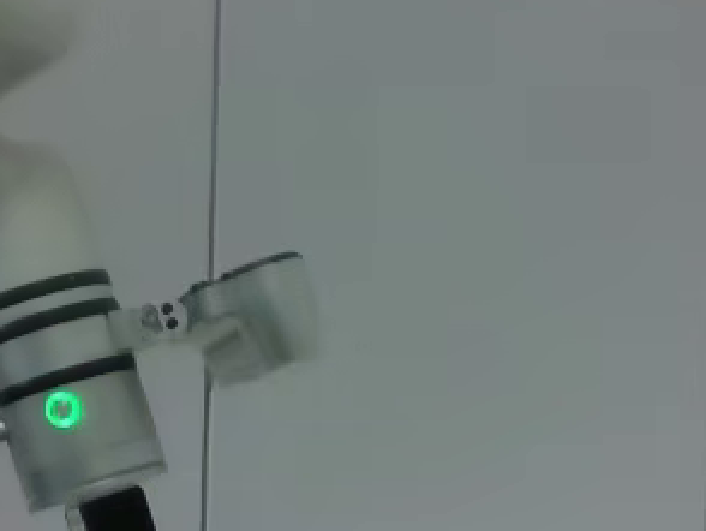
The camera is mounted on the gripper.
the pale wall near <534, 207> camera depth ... 99 cm
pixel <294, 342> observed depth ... 60 cm
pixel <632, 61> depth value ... 103 cm
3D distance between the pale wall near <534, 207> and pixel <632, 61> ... 13 cm
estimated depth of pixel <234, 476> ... 90 cm
